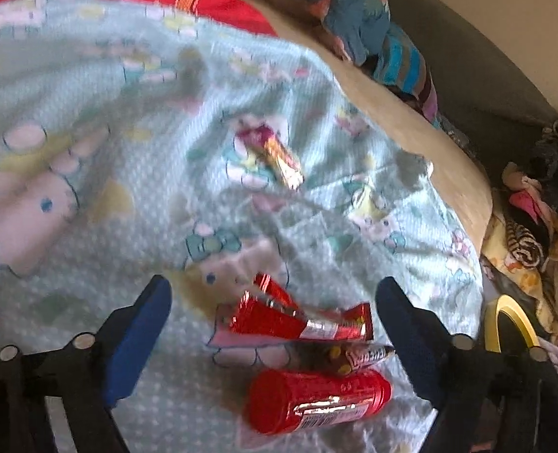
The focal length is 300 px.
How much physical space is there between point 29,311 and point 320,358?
15.9 cm

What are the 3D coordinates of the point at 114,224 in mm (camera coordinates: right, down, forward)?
(-86, 0, 140)

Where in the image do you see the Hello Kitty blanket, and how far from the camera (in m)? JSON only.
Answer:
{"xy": [59, 155], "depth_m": 0.148}

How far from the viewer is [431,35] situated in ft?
4.209

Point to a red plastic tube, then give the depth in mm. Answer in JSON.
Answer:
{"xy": [319, 401], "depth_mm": 124}

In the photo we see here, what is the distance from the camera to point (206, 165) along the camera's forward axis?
22.7 cm

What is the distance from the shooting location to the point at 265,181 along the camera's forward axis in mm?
274

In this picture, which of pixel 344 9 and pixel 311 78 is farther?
pixel 344 9

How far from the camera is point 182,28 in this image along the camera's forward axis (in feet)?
1.094

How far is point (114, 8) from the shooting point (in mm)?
256

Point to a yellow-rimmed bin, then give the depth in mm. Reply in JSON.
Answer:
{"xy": [516, 317], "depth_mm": 395}

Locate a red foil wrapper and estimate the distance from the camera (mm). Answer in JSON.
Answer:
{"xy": [302, 318], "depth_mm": 151}

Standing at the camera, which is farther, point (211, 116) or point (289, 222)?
point (211, 116)

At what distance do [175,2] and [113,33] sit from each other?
0.218 metres

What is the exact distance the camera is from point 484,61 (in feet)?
3.836

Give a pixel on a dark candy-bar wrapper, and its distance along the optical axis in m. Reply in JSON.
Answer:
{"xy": [350, 357], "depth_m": 0.156}

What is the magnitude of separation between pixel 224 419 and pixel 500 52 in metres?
2.000

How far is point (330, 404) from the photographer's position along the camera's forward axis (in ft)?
0.419

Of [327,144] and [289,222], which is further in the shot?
[327,144]

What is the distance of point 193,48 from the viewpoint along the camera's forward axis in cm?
33.4

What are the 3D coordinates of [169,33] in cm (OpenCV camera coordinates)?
(-14.6, -25.3, 31.3)

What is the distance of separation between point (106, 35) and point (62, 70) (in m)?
0.110
